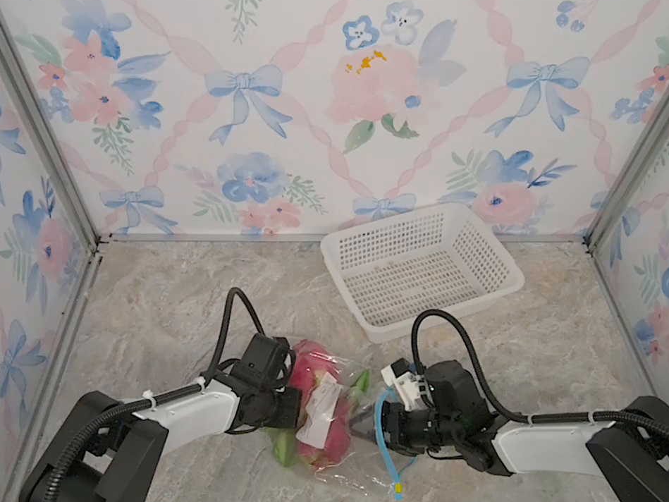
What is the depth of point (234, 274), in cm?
115.8
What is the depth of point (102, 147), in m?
1.075
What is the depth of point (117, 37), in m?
0.908
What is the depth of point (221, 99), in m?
0.995
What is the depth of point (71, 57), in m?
0.926
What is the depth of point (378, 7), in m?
0.878
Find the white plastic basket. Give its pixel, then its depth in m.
(411, 273), 1.156 m
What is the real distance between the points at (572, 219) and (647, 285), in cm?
23.2
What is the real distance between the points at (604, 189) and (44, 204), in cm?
119.1
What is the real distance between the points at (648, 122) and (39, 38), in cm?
113.2
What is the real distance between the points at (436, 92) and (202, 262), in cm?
60.1
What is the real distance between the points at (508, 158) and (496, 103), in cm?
14.1
